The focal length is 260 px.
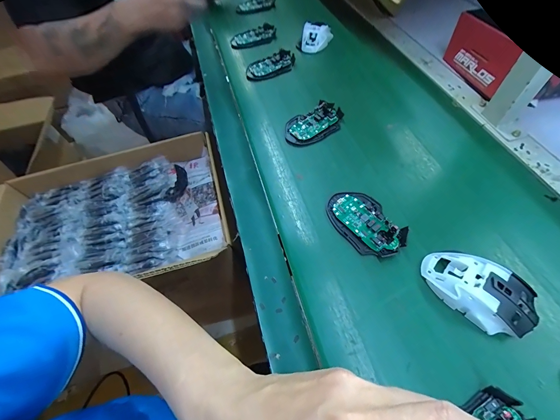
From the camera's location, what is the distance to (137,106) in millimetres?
802

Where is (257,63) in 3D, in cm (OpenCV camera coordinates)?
(-4.9, -32.4, 58.5)

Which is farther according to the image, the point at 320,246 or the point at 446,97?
the point at 446,97

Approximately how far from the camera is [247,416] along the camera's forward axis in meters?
0.136

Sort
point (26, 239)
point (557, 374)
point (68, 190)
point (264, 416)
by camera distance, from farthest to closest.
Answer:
point (68, 190) > point (26, 239) > point (557, 374) > point (264, 416)

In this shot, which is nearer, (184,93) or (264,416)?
(264,416)

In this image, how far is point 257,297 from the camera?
0.326 m

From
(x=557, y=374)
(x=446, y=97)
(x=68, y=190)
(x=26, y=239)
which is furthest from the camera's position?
(x=68, y=190)

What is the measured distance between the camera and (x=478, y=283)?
28.8 cm

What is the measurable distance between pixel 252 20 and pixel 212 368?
82.1cm

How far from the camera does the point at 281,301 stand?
0.321 m

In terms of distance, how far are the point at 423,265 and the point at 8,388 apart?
1.279 feet

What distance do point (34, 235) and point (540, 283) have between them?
3.224 feet

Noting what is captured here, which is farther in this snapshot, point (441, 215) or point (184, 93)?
point (184, 93)

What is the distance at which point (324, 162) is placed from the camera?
0.429 metres

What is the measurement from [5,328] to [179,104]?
77.2 cm

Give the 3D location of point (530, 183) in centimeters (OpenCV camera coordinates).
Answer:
(37.3, -4.0, 39.4)

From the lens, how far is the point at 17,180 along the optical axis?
27.20 inches

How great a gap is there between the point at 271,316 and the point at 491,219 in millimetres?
368

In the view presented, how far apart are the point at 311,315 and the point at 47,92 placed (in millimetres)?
1991

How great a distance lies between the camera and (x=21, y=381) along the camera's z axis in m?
0.178

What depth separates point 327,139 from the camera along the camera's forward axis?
1.516 feet

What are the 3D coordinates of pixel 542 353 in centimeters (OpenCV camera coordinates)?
(27.1, 14.8, 27.4)
